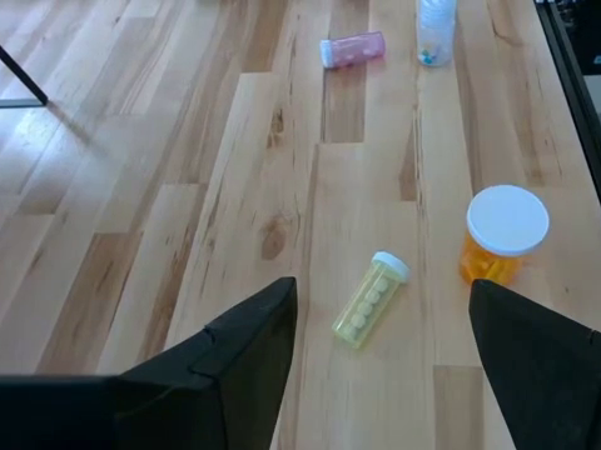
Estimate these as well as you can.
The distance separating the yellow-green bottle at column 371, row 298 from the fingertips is 0.177 m.
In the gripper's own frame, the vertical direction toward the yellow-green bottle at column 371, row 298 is down.
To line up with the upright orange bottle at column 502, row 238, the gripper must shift right.
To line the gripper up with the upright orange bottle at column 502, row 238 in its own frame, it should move 0.073 m to the right and 0.027 m down.
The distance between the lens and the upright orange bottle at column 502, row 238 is 0.227 m.
